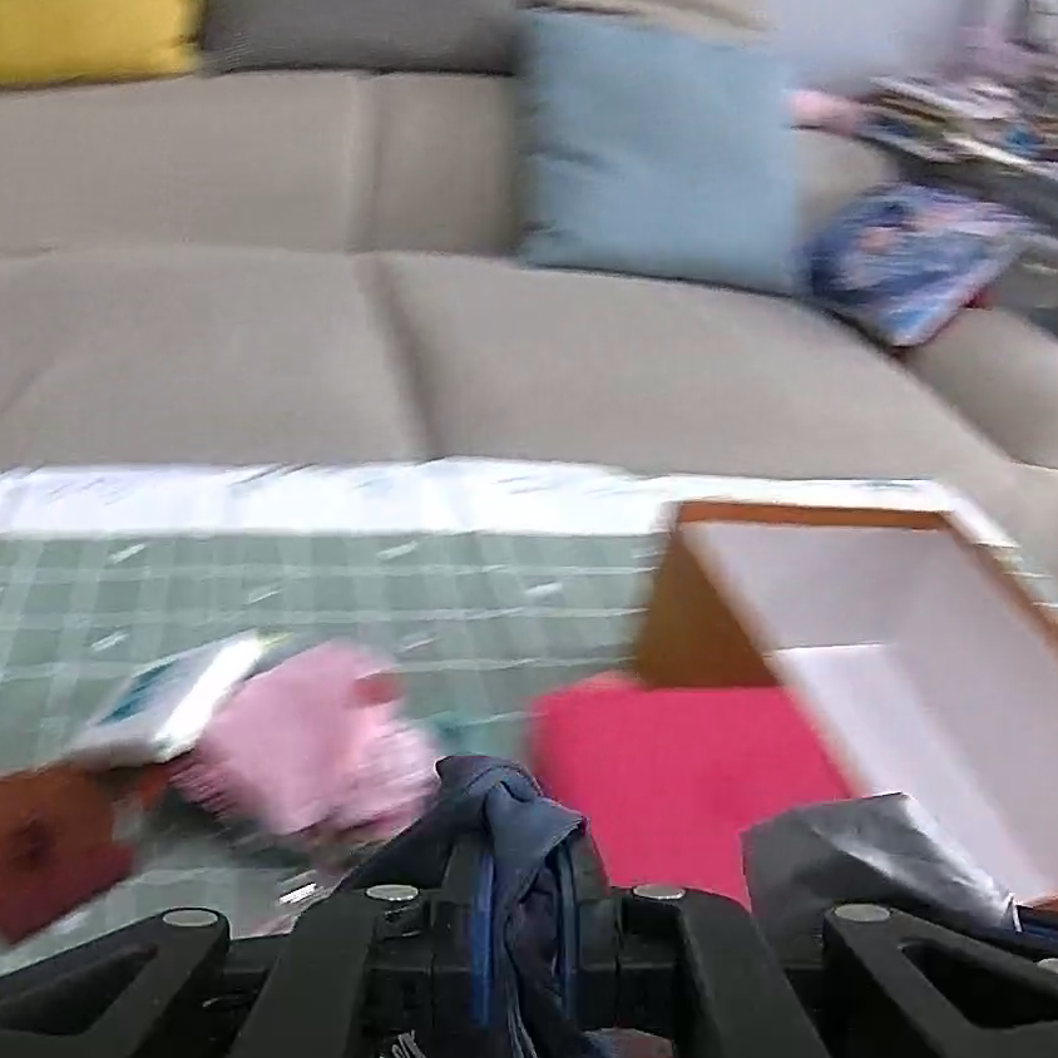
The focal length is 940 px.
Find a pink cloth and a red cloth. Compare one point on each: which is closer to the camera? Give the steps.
Pink cloth: at (312, 752), depth ≈ 38.2 cm
Red cloth: at (673, 775), depth ≈ 33.1 cm
Compare the depths: 33.1 < 38.2
Closer to the camera: red cloth
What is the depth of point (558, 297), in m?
1.075
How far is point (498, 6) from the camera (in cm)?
117.5
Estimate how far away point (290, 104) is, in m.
1.135
